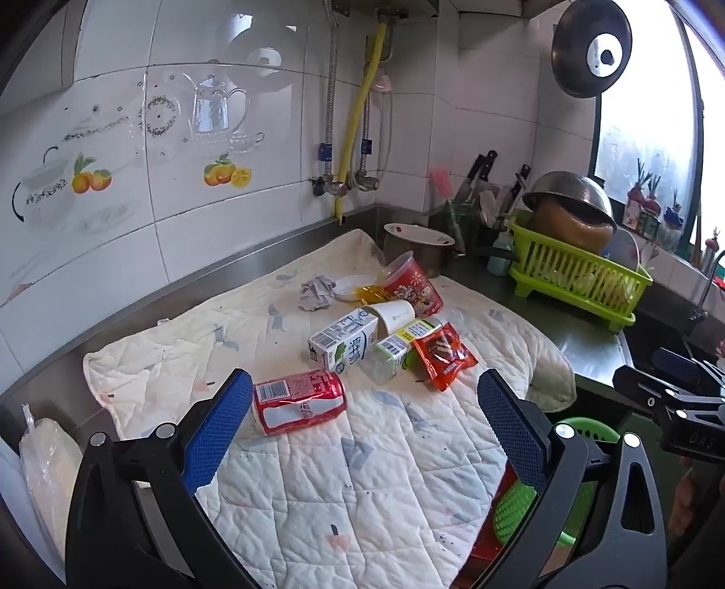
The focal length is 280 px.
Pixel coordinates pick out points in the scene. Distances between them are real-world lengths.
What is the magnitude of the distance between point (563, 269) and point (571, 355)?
21.5 centimetres

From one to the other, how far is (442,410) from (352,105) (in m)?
0.69

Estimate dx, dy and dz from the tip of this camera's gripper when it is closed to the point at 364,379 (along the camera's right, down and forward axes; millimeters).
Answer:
(0, 92, 266)

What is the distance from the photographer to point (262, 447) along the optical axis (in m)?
0.29

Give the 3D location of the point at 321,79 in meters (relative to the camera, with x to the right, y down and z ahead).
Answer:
(-0.096, -0.470, 0.478)

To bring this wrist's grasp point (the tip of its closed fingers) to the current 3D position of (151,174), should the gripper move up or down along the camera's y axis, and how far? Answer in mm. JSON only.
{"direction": "up", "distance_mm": 208}

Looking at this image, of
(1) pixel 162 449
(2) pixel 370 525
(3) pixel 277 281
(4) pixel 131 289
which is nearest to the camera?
(1) pixel 162 449

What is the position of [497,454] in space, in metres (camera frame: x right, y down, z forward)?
(0.171, 0.208, 0.286)

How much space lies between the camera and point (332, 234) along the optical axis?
689mm

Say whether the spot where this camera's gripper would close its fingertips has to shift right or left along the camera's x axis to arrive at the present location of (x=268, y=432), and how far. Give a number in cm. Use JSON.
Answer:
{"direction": "left", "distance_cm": 11.0}

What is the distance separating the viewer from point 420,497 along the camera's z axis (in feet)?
0.80

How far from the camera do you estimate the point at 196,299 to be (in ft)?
1.37

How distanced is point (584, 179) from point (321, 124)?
2.105ft

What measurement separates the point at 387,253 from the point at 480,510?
58.8 cm

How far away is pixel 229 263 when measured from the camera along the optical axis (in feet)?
1.50

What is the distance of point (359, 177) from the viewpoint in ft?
2.23

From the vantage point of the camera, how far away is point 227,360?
404 millimetres

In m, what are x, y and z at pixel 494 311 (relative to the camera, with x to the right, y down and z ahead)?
(0.283, 0.041, 0.565)

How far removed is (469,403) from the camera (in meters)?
0.36

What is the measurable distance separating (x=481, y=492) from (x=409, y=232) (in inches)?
25.71

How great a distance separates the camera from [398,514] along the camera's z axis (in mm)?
226

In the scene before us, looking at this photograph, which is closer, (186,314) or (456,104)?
(186,314)

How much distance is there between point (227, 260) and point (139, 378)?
0.27 meters

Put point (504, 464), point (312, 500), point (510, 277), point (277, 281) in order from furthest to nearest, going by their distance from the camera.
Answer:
point (510, 277)
point (277, 281)
point (504, 464)
point (312, 500)

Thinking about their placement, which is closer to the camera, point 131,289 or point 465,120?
point 131,289

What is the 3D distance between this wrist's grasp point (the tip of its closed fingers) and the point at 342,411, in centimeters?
21.8

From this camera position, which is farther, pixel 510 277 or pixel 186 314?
pixel 510 277
